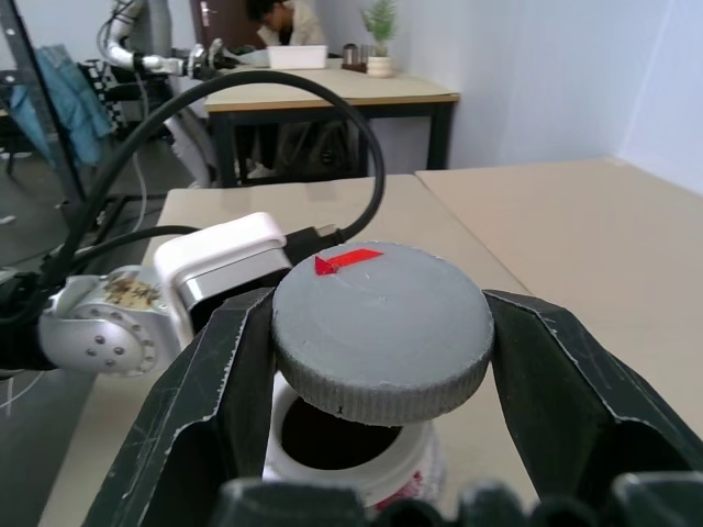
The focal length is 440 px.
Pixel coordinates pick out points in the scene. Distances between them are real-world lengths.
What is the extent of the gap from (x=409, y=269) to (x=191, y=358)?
56 millimetres

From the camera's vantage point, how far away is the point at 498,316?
9.2cm

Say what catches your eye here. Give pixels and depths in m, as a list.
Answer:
- lid [382,327]: 0.088 m

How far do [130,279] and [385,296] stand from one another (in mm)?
213

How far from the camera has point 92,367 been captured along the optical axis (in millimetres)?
256

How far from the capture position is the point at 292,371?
0.276 feet

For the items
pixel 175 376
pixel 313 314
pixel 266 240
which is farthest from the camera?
pixel 266 240

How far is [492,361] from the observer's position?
9.4 cm

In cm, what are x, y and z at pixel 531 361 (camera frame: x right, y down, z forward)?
(3.4, 1.8, 7.7)

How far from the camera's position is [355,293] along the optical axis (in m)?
0.098

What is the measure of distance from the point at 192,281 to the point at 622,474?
0.391 feet

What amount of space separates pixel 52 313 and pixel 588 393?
26.7 cm

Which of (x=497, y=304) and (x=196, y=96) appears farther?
(x=196, y=96)

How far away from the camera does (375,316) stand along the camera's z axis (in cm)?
9.1

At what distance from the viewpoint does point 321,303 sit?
0.095 meters

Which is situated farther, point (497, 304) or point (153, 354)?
point (153, 354)

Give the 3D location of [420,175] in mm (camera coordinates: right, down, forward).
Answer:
(141, -152, 774)

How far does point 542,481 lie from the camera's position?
0.074m
